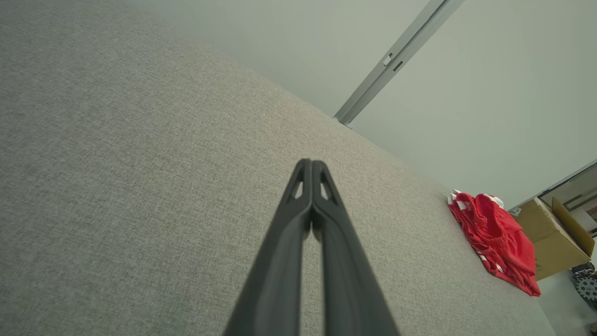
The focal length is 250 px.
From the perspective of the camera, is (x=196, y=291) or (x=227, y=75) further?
(x=227, y=75)

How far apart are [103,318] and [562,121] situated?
3.654 feet

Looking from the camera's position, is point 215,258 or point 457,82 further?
point 457,82

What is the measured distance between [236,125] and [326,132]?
0.517 ft

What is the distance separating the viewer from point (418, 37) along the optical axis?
595mm

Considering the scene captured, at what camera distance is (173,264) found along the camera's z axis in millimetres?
161

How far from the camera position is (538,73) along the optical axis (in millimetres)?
619

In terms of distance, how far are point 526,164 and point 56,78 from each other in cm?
118.1

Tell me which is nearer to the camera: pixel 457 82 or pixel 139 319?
pixel 139 319

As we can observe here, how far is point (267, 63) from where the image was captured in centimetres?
65.1

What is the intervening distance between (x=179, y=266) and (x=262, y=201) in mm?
85

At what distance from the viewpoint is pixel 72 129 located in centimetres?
17.1

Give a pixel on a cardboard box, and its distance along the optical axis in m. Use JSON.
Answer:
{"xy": [549, 233], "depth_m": 0.856}

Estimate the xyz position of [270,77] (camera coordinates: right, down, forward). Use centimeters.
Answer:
(-8.0, -25.7, 68.1)

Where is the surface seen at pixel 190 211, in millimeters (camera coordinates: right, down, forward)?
(-81, 33, 185)

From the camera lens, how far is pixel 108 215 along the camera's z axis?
15.4cm

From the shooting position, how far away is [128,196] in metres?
0.17

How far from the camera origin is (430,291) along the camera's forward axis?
0.914 ft
